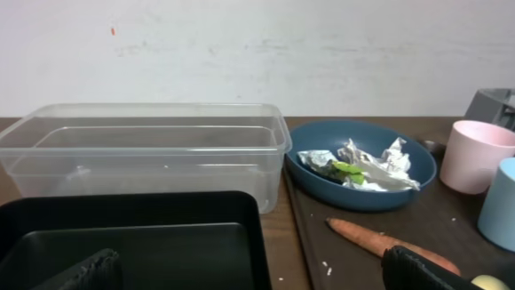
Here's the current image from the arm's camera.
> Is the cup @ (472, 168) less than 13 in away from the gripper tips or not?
No
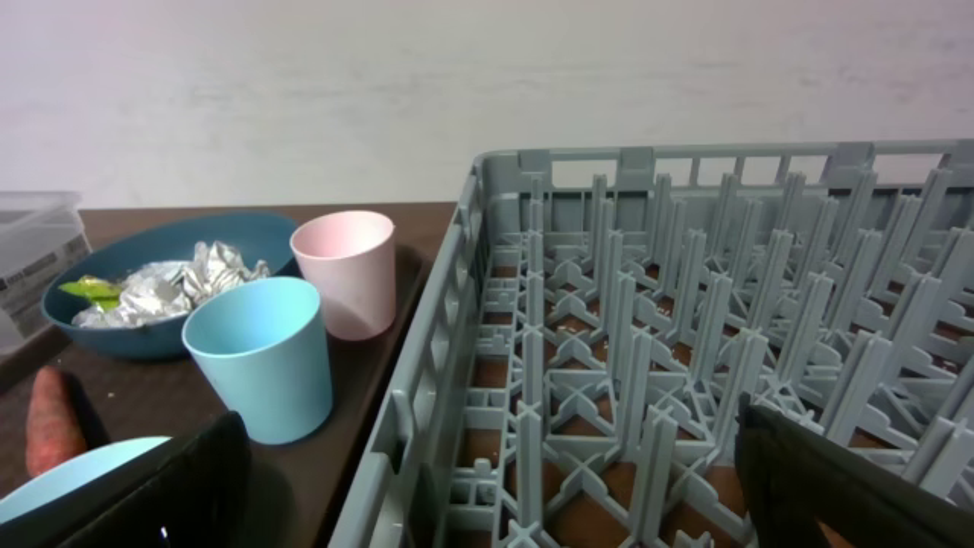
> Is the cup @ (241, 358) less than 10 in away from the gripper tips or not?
Yes
